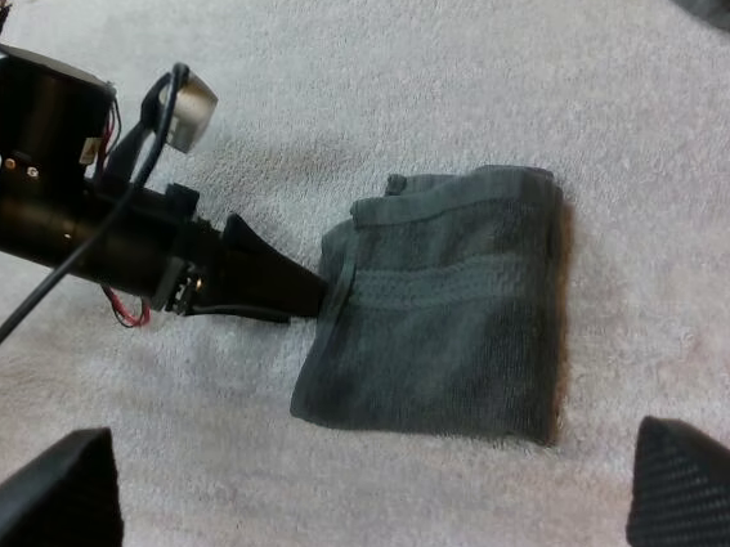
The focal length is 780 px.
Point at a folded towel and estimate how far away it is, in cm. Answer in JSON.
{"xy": [461, 318], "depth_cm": 42.7}
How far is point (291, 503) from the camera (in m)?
0.454
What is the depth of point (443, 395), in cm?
42.1
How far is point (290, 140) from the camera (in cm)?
56.4
